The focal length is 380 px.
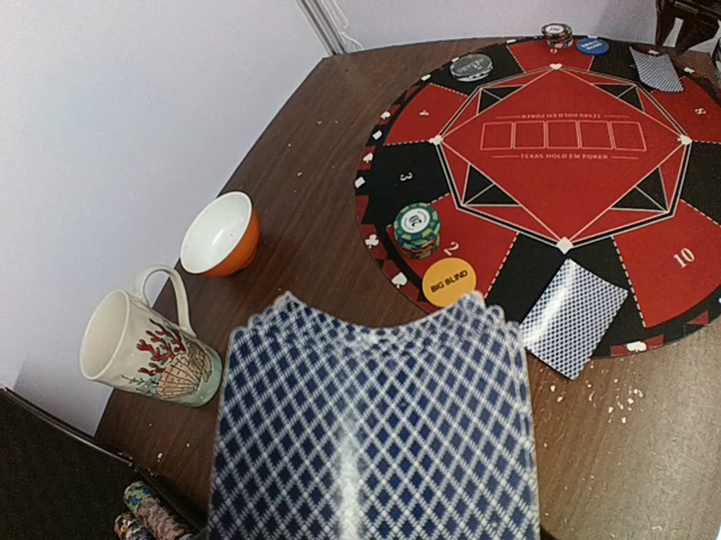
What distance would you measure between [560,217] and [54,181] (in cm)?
59.5

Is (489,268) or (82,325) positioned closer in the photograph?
(489,268)

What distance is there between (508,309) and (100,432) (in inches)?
22.78

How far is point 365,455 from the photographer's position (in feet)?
0.184

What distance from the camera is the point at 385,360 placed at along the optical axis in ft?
0.214

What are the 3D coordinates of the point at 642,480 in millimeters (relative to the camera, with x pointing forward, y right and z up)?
(193, 190, -140)

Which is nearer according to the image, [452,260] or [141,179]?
[452,260]

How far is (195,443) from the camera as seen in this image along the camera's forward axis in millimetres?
362

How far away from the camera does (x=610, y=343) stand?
24.8 centimetres

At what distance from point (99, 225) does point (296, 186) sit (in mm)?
291

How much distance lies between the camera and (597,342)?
0.823ft

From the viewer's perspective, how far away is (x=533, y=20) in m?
0.466

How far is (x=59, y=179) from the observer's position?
0.370 metres

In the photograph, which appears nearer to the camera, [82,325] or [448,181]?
[448,181]

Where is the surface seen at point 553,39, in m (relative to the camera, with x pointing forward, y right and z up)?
(0.422, 0.259, 0.344)

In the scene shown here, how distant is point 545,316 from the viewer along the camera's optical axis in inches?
10.96

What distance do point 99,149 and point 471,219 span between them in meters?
0.490
